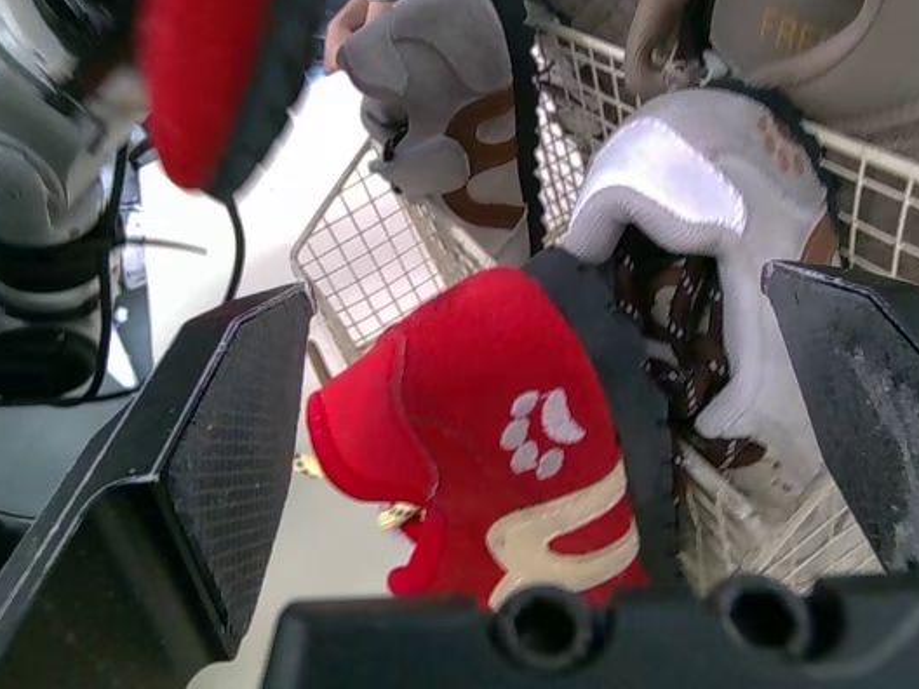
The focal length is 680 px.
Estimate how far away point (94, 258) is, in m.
0.350
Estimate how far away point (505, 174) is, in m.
0.296
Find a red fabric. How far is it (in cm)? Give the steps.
Location: (409, 427)
Edges: (391, 500), (586, 357)
Size in pixels = sqrt((586 - 391)^2 + (500 - 357)^2) = 242 px
Physical size ≈ 4.8 cm
Depth = focal length * physical size / size in pixels = 680 * 4.8 / 242 = 13.5 cm
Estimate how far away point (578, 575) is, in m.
0.148
